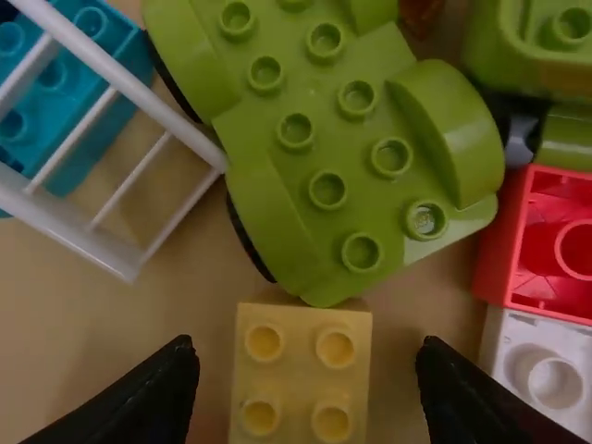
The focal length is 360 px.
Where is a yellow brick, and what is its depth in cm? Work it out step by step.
Position in the image: (302, 369)
Edge pixels: (233, 366), (369, 373)
Size in pixels = √((369 - 233)² + (373 - 366)²) = 136 px
Physical size ≈ 3.3 cm
Distance = focal length · physical size / size in pixels = 360 · 3.3 / 136 = 8.7 cm
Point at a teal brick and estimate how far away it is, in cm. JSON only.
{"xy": [119, 46], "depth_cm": 9.8}
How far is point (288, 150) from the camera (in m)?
0.09
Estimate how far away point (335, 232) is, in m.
0.09
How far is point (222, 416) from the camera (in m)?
0.11
